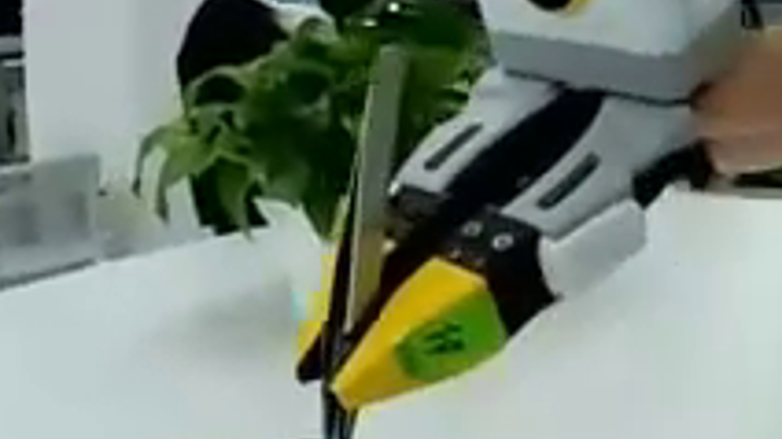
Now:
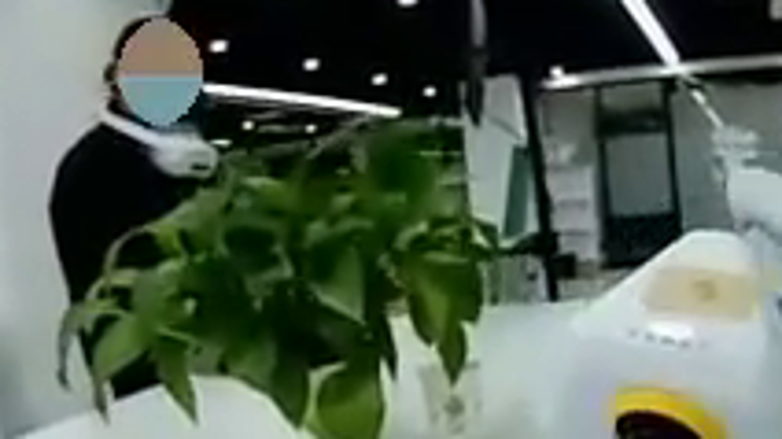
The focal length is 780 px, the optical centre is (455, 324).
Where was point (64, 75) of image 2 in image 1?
out of view
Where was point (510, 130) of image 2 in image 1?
hidden
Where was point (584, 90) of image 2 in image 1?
hidden
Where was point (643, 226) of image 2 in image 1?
hidden
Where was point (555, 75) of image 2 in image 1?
out of view
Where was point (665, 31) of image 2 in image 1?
out of view
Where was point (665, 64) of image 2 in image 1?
out of view
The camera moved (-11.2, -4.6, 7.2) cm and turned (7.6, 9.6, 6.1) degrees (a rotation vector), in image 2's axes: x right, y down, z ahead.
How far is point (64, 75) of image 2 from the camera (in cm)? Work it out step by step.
In image 1: out of view, so can't triangulate
Depth by eye ≈ 299.1 cm
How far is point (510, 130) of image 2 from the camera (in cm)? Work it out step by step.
In image 1: hidden, so can't triangulate
Depth by eye ≈ 206.0 cm
